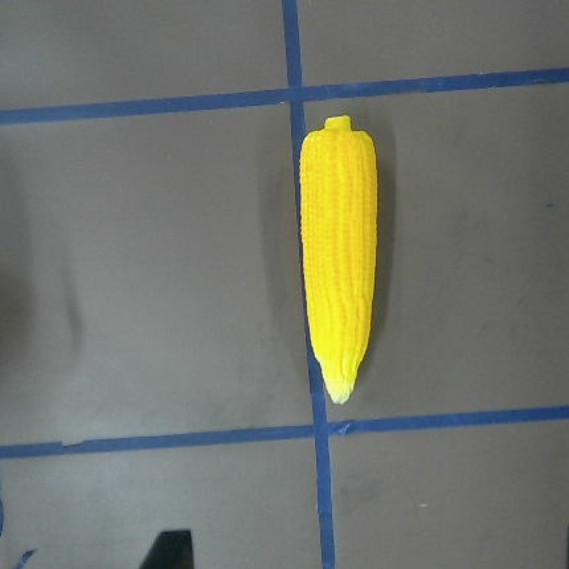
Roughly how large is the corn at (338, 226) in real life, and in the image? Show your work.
Real size ≈ 18.9 cm
Endpoints: (338, 117), (338, 402)
Size in pixels = 402 - 117 = 285 px
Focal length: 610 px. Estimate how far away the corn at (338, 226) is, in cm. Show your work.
Distance from the camera = focal length * real size / size in pixels = 610 * 18.9 / 285 = 40.5 cm
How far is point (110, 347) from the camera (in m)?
0.444
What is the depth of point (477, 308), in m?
0.440
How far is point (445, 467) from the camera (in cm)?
45.2
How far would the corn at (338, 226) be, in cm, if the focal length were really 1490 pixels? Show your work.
Distance from the camera = focal length * real size / size in pixels = 1490 * 18.9 / 285 = 98.8 cm
